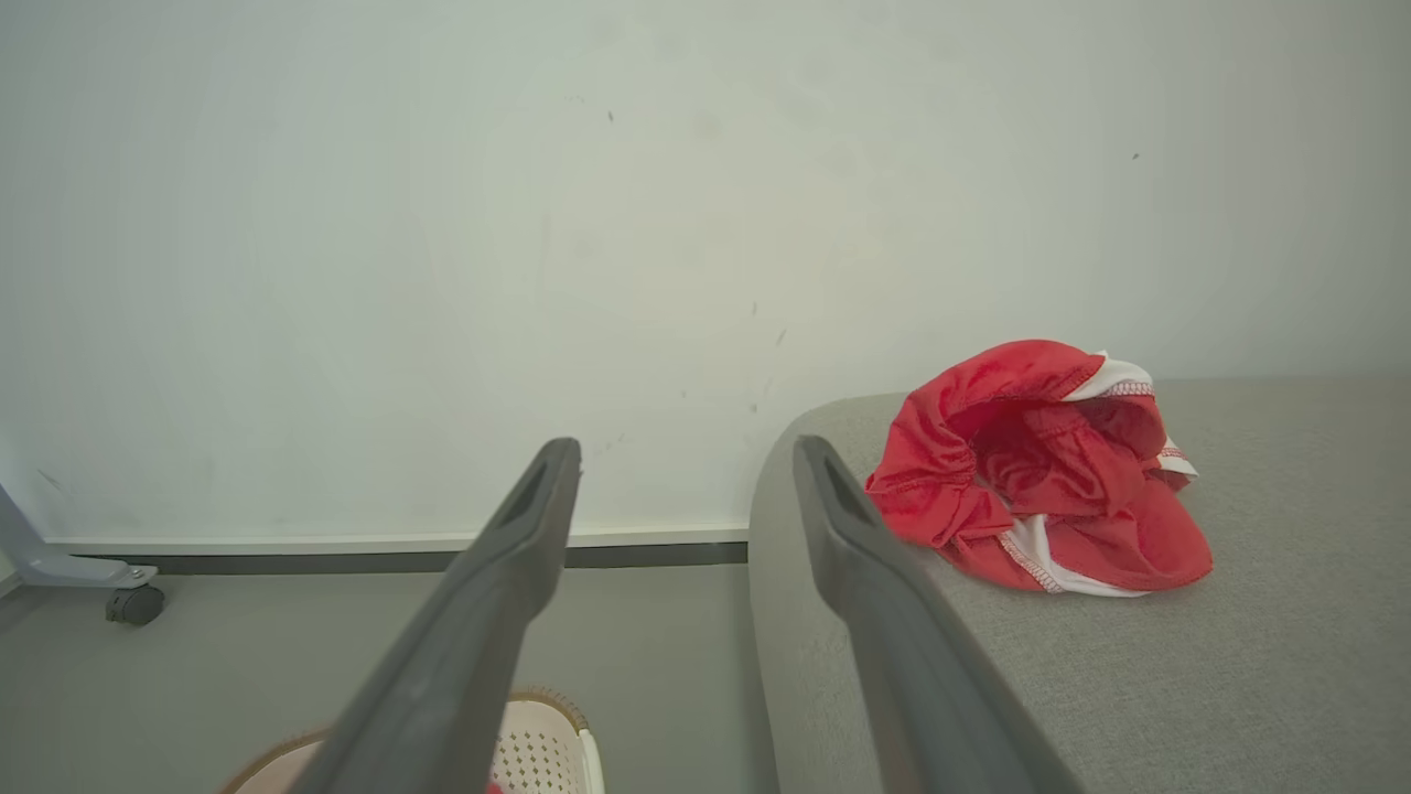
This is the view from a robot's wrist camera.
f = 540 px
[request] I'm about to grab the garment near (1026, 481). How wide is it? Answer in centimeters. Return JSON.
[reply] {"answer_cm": 13.4}
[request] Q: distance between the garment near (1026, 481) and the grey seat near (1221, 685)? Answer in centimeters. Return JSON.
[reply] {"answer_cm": 12.8}
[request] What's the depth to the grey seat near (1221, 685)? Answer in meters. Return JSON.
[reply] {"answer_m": 0.224}
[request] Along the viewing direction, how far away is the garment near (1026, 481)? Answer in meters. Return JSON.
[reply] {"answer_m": 0.311}
